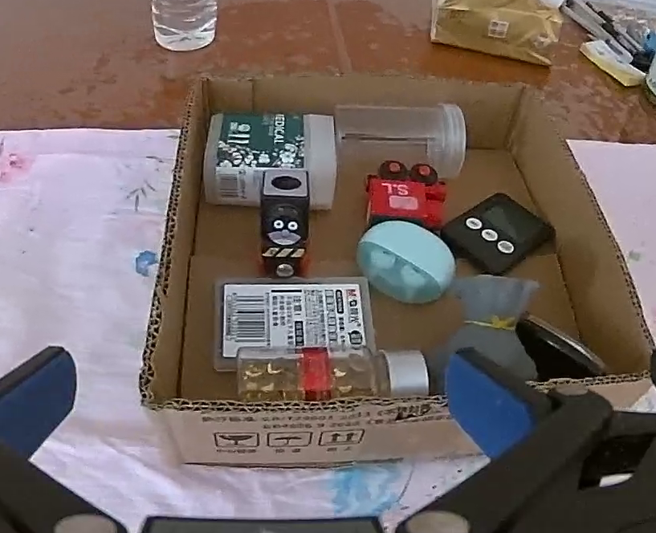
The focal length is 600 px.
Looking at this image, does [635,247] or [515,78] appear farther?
[515,78]

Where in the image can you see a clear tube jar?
[401,136]

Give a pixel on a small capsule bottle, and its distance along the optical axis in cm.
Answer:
(333,372), 27.5 cm

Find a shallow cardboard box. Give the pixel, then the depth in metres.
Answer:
[173,252], 0.297 metres

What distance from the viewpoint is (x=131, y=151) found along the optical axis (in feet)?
1.394

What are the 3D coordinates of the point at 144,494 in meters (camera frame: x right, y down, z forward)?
(-0.090, 0.118, 0.280)

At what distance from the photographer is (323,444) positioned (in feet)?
0.892

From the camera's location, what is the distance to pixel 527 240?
1.231 ft

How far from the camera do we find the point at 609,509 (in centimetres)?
6.4

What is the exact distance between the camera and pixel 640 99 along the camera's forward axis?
55.9cm

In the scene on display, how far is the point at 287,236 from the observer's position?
0.326 metres

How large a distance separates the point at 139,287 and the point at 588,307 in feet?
0.904

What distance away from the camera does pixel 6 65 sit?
0.492 m

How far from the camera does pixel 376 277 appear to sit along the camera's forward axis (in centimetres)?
34.4

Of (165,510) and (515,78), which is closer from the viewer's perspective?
(165,510)

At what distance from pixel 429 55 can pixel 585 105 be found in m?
0.164

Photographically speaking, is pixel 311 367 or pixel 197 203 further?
pixel 197 203

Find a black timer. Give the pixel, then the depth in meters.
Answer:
(498, 232), 0.379 meters

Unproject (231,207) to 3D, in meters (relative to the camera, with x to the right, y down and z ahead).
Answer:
(-0.063, -0.038, 0.386)

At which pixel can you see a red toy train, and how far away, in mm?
(401, 196), 369 mm

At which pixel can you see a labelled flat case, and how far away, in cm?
(297,320), 32.4 cm

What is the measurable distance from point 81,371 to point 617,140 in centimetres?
48.6

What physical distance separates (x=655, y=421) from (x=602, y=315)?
0.258 meters
